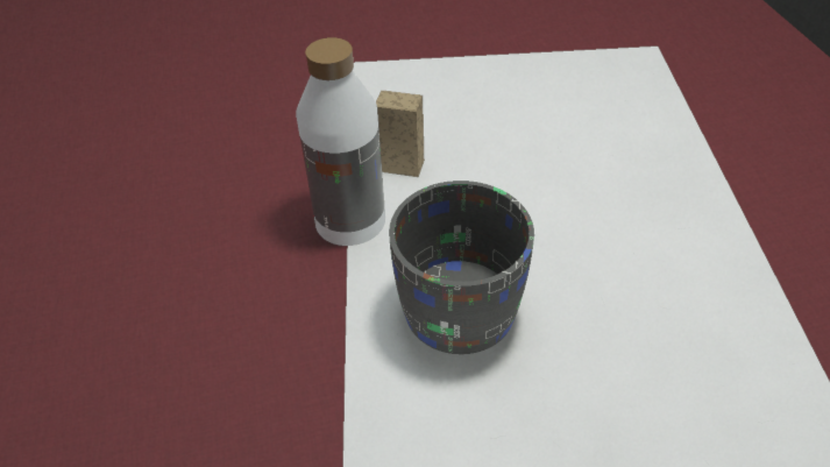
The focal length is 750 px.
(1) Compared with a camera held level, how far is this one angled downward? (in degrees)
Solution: approx. 47°
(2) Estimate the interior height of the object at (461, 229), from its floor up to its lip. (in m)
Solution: approx. 0.07 m
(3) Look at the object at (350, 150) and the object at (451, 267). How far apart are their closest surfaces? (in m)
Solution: approx. 0.05 m
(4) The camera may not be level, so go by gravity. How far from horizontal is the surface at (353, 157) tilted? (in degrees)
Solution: approx. 90°
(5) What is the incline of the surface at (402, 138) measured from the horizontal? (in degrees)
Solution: approx. 90°
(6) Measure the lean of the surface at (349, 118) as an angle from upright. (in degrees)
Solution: approx. 26°
